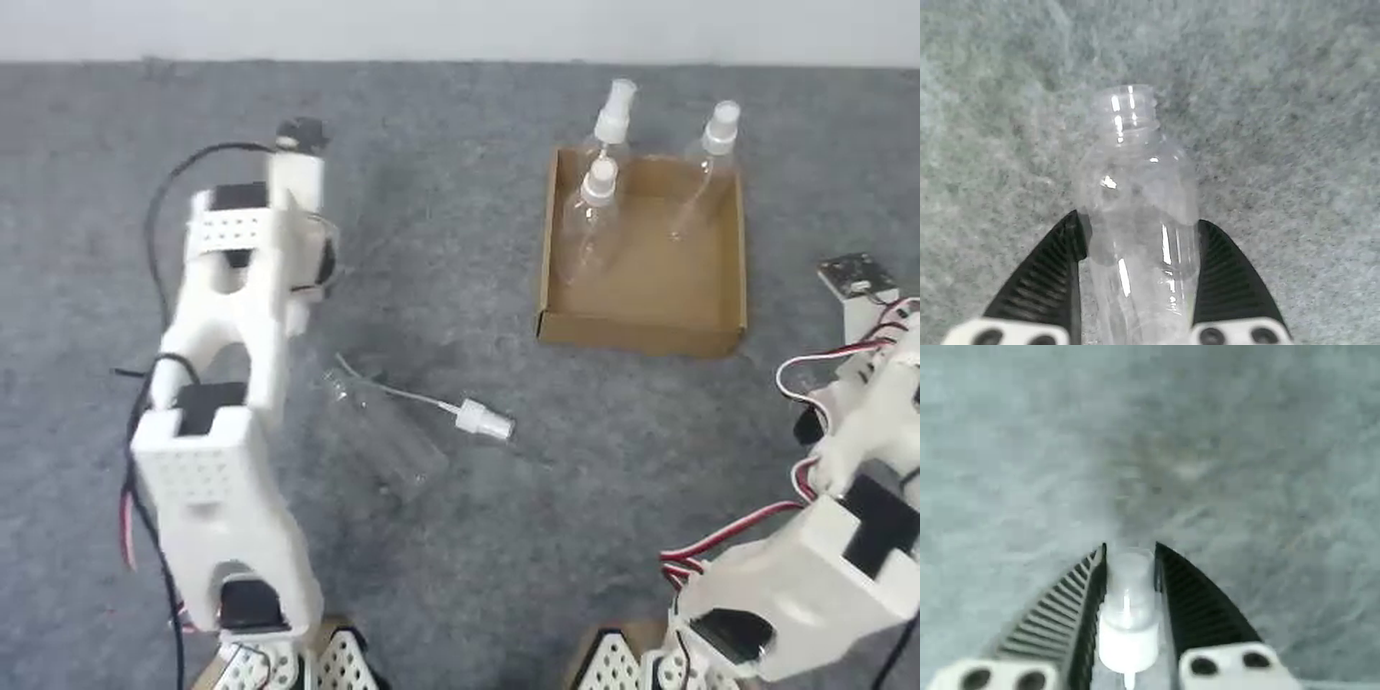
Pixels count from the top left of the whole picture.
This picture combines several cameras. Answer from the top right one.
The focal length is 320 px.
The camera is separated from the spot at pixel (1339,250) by 0.150 m.
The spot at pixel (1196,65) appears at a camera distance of 0.116 m.
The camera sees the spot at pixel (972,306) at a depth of 0.156 m.
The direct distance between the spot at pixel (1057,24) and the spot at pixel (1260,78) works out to 0.074 m.
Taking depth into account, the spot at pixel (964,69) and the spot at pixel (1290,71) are 0.117 m apart.
